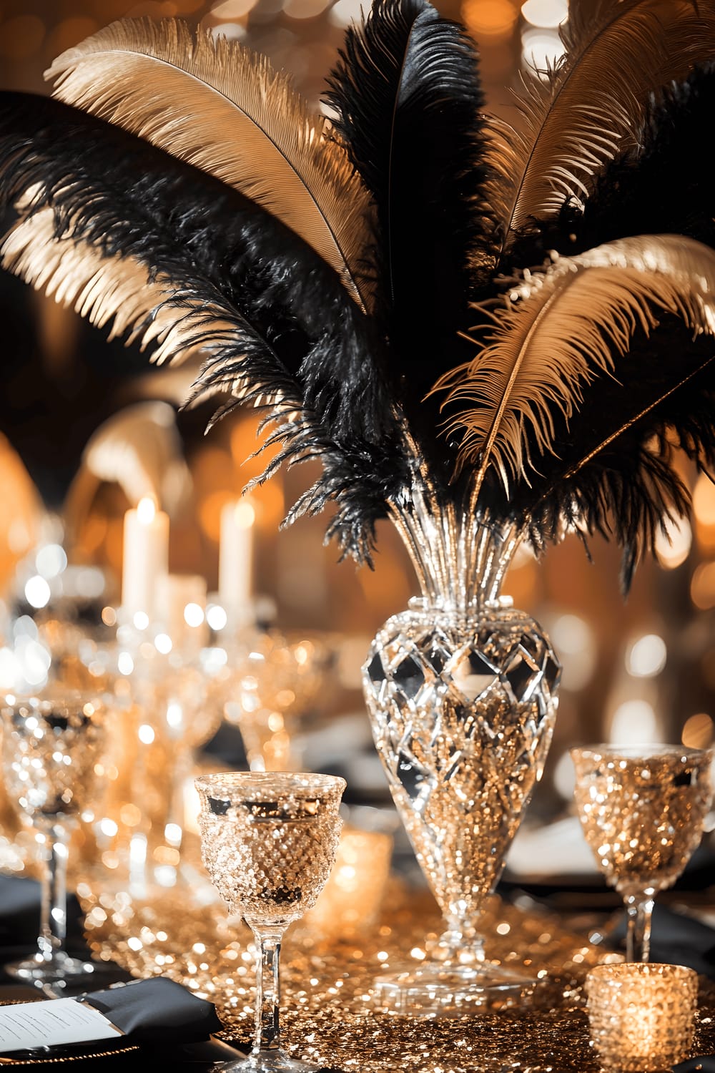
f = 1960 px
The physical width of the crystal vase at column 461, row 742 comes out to 10.2 cm.
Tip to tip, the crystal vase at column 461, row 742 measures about 29.8 cm.
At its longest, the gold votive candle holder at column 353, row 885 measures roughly 7.8 cm.
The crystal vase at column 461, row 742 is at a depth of 115.0 cm.
